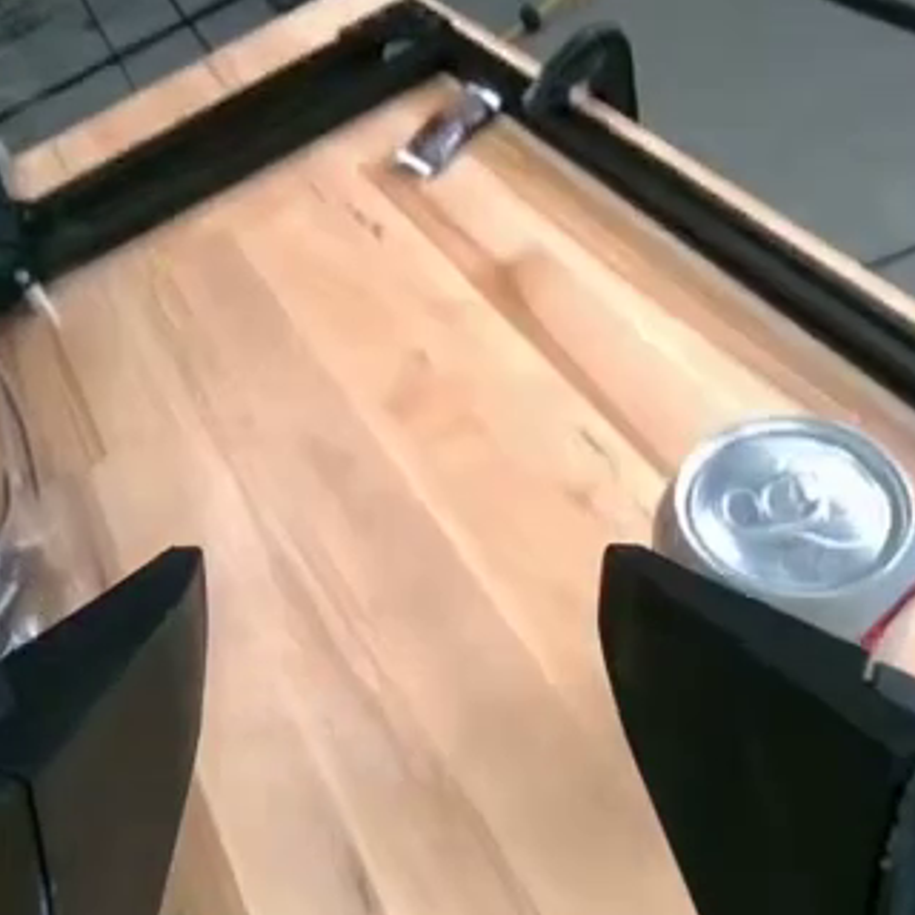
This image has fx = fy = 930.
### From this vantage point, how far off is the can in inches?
8.7

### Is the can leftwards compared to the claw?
no

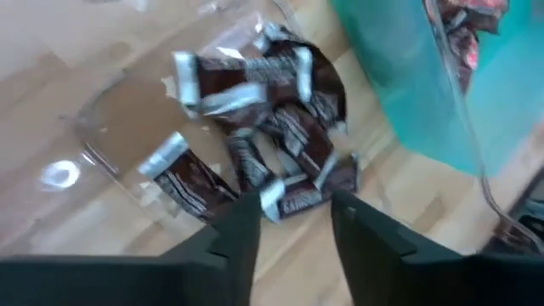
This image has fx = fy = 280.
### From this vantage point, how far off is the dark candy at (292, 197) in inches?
7.5

